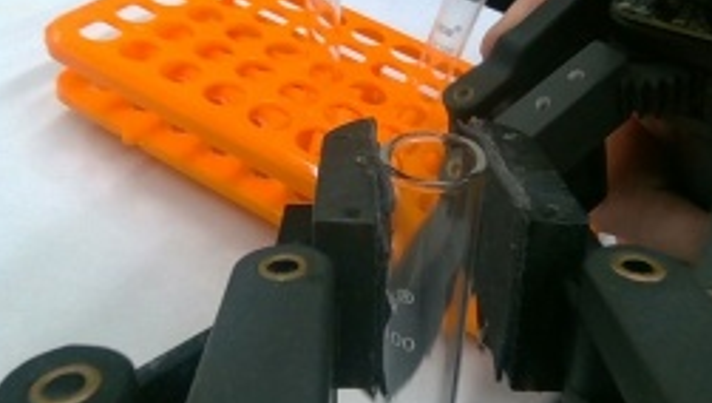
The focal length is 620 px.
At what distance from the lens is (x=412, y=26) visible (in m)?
0.412

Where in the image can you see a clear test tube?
(421, 293)

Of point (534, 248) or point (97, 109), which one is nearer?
point (534, 248)

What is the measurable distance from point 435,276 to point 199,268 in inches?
6.83

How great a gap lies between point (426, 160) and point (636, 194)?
0.089m

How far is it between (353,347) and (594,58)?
0.299 feet

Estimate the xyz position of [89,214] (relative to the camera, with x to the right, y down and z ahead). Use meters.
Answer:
(-0.110, 0.005, 0.255)

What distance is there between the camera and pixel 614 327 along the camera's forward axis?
66 millimetres

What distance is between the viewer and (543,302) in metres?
0.083

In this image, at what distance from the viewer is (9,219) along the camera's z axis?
0.806ft

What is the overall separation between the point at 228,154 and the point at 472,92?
5.53 inches

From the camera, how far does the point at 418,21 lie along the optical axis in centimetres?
42.1

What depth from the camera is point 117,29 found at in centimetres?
27.1

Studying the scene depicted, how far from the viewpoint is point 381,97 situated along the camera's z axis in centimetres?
27.8

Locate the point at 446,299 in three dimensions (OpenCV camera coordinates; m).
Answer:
(0.014, 0.015, 0.096)

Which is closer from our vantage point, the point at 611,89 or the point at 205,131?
the point at 611,89

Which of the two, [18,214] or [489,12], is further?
[489,12]

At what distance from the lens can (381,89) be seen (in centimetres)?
27.8
